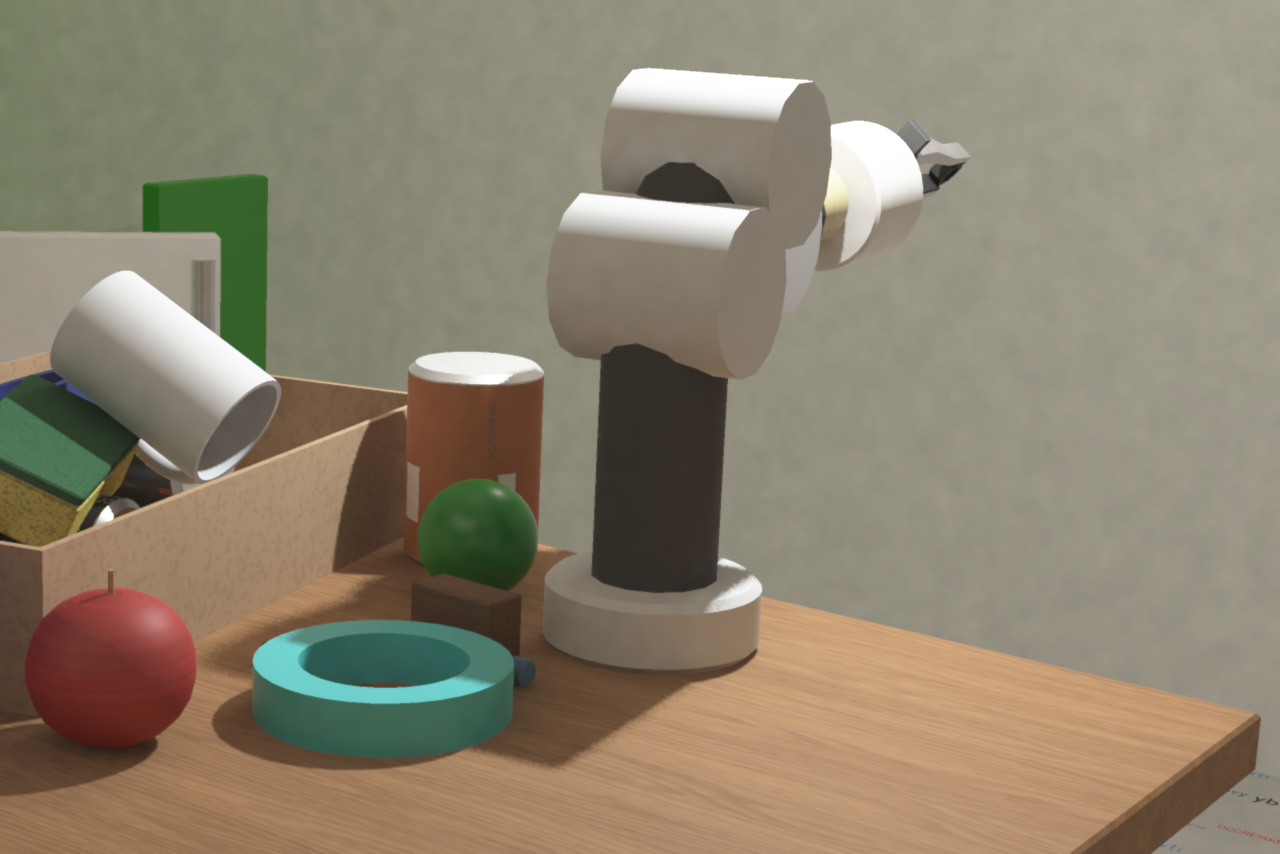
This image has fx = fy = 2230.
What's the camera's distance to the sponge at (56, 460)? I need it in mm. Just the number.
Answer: 1085
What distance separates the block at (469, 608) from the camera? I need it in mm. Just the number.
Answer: 1055
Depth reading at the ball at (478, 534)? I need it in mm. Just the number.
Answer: 1130
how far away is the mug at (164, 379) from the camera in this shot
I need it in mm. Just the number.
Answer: 1110
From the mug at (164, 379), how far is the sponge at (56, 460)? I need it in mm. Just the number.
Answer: 67
